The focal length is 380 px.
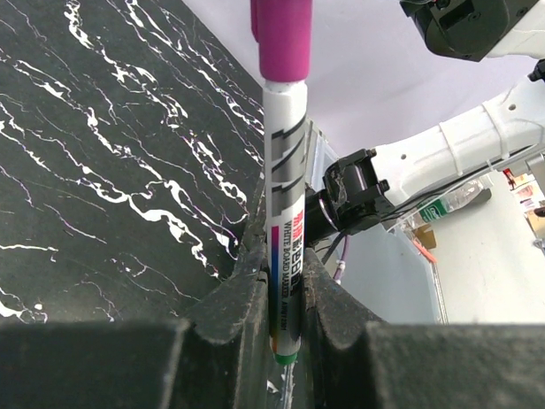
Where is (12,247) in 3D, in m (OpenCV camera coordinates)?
(-0.175, 0.029, 0.265)

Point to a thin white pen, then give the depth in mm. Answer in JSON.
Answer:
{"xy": [286, 204], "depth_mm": 98}

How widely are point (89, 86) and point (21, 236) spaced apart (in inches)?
6.88

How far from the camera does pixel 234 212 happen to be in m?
0.465

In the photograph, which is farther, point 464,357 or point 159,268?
point 159,268

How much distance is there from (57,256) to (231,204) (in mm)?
214

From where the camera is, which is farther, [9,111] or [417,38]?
[417,38]

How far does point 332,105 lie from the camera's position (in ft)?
2.401

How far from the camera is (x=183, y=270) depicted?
366 mm

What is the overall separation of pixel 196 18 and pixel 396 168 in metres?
0.405

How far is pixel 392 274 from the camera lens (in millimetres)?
750

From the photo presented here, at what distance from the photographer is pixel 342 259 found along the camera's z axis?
1.980 feet

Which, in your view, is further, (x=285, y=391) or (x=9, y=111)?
(x=285, y=391)

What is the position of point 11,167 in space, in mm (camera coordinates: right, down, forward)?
(-192, -27, 289)

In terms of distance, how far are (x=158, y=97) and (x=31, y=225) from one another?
224mm

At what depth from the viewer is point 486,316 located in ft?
7.550

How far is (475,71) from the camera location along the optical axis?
645 millimetres

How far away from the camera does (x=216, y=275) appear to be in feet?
1.295

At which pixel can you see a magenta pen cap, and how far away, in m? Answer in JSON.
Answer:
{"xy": [281, 35], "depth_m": 0.076}
